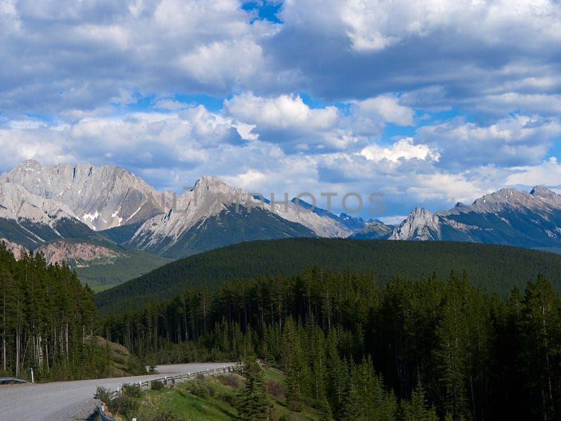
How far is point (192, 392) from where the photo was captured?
47770 mm

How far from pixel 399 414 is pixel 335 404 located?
10.7 metres

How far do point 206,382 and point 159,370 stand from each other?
27.5m

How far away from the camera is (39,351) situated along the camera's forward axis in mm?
76192

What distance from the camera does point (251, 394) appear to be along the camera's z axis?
45.8m

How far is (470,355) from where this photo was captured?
6529cm

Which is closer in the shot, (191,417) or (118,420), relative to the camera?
(118,420)

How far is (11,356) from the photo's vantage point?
75156 millimetres

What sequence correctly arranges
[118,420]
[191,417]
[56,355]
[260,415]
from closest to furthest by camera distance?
[118,420]
[191,417]
[260,415]
[56,355]

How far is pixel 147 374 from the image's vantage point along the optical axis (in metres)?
63.9

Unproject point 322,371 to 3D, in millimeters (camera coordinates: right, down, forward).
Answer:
(5402, 20975, 77060)

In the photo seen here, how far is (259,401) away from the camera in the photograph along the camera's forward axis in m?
45.5

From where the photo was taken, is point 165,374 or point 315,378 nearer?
point 165,374

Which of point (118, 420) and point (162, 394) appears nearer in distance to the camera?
point (118, 420)

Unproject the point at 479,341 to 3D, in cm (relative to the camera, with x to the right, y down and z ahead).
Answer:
(2207, 1457, 6653)

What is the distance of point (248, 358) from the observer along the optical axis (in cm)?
4736

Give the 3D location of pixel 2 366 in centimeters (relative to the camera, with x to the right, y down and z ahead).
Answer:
(-3393, 1902, 7015)

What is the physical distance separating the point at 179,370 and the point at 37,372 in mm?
19021

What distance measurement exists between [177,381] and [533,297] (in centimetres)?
3367

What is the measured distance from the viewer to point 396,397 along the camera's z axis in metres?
80.5

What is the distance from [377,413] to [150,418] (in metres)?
41.5

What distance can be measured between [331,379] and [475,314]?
65.6 feet

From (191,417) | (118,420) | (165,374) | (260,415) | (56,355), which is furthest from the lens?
(56,355)
